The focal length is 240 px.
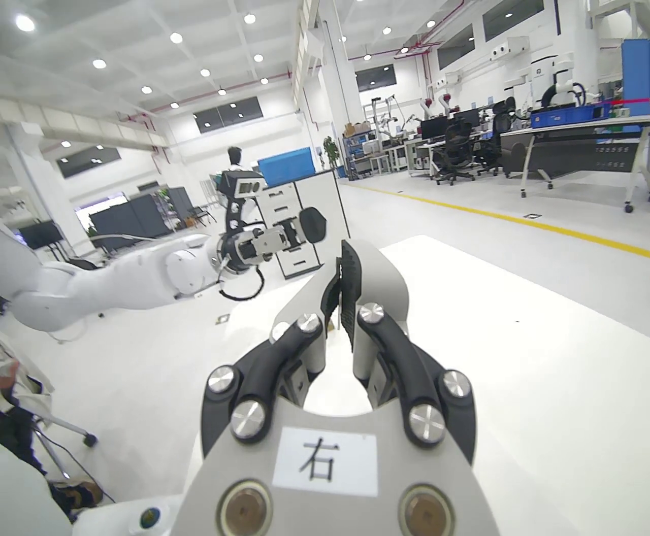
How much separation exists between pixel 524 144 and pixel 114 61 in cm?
618.6

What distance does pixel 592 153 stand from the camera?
6.636 ft

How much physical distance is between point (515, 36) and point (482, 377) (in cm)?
722.9

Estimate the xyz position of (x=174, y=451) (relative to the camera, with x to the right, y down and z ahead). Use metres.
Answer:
(-0.786, 0.985, 1.180)

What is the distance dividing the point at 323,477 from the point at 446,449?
2.9 centimetres

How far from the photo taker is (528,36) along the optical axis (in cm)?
424.5

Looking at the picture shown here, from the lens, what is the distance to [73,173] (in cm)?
505.7

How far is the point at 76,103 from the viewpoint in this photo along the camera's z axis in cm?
397.3

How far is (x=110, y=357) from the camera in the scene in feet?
7.27

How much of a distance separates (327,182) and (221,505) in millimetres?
2180

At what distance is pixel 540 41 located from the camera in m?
4.10

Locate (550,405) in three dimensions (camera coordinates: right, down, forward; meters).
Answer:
(0.232, 0.151, 0.238)

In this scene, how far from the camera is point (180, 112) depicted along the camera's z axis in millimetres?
5850

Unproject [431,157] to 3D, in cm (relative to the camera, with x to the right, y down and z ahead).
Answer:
(190.0, -187.4, 436.9)

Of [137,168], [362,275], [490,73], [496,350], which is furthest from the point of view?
[137,168]

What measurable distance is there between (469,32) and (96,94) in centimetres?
797.4

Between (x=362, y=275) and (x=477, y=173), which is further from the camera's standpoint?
(x=477, y=173)

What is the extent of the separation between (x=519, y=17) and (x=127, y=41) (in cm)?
701.8

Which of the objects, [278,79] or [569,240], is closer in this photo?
[569,240]

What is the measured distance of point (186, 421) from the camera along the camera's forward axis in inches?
52.93

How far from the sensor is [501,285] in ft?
1.40

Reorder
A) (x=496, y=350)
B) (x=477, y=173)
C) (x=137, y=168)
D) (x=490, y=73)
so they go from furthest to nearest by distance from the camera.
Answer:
(x=137, y=168)
(x=490, y=73)
(x=477, y=173)
(x=496, y=350)

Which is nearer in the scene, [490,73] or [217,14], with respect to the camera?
[217,14]
